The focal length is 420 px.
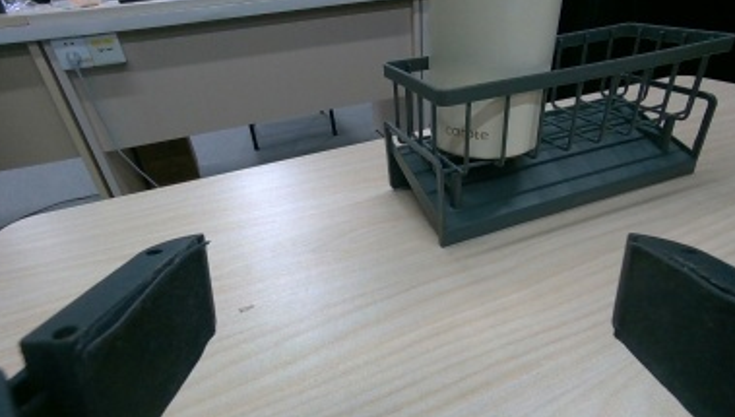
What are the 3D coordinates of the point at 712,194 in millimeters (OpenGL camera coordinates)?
(260, 10, -308)

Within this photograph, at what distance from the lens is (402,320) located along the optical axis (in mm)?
229

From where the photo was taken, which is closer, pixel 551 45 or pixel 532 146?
pixel 551 45

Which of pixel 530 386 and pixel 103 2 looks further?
pixel 103 2

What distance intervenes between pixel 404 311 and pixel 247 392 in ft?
0.297

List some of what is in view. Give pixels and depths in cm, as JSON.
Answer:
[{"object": "basket", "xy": [569, 175], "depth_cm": 31.3}]

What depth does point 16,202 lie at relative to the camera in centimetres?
191.7

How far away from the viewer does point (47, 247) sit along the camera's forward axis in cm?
33.0

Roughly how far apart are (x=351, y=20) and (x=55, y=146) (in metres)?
1.035

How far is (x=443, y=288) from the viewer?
0.248 m

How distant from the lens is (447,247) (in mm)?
281

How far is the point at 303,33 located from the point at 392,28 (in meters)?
0.325

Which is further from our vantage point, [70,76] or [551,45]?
[70,76]

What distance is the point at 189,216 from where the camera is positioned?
1.152ft

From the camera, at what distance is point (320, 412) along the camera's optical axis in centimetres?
18.6

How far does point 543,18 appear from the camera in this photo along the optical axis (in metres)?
0.240

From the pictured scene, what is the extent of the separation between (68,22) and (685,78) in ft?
4.769

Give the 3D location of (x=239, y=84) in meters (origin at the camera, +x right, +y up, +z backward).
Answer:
(-0.428, 0.415, -1.429)
